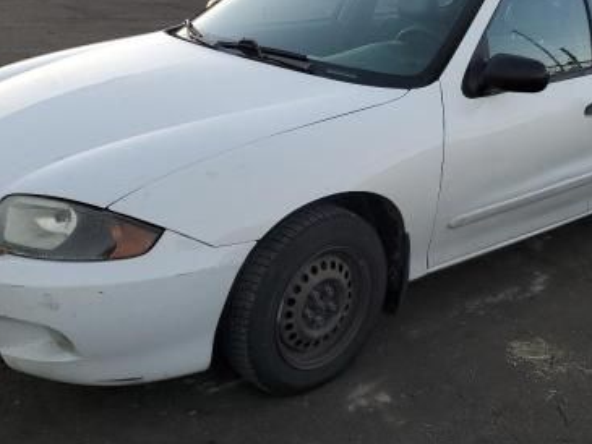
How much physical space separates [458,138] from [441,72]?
0.89 ft

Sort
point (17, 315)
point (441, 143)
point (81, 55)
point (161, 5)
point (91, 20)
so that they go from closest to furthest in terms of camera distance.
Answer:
point (17, 315) < point (441, 143) < point (81, 55) < point (91, 20) < point (161, 5)

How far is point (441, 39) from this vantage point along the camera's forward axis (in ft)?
11.2

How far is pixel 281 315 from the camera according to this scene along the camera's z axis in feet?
9.51

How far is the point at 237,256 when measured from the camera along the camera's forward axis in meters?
2.67

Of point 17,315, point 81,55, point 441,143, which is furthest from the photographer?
point 81,55

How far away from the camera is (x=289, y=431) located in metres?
2.90

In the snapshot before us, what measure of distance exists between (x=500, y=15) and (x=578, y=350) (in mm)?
1451

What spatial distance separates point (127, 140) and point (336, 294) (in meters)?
0.93

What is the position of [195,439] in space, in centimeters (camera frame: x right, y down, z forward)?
(-33, 72, 284)

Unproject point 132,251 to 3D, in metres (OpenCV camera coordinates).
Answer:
(-0.49, 0.09, 2.53)

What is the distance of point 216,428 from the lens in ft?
9.50

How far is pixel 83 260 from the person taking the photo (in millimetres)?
2510

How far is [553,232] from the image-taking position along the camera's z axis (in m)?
4.90

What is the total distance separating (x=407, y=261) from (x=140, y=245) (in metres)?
1.18

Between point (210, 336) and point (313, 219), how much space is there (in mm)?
516

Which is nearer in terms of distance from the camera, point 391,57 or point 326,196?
point 326,196

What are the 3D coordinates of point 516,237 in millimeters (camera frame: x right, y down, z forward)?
(1008, 70, 3852)

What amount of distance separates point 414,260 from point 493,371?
544 millimetres

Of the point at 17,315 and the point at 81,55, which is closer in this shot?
the point at 17,315

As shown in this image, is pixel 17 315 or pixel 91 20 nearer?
pixel 17 315

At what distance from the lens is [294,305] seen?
9.60ft

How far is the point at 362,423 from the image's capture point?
117 inches
